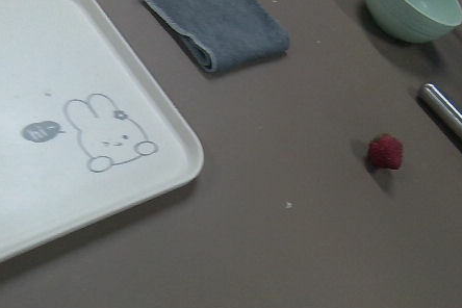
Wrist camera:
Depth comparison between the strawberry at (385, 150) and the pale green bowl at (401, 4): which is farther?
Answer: The pale green bowl.
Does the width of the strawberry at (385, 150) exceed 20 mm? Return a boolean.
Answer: True
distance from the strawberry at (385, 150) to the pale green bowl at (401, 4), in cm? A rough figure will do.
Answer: 23 cm.
